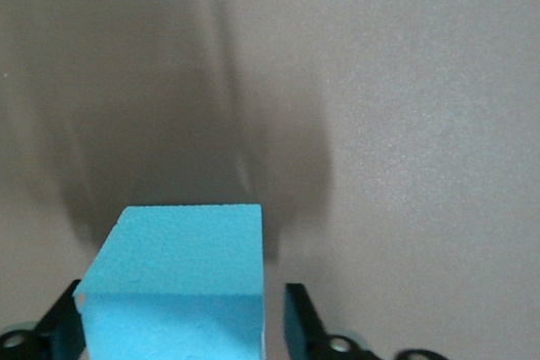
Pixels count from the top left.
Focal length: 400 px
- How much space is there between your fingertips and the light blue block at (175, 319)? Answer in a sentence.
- Right now, the light blue block at (175, 319) is 0.051 m from the gripper tips.
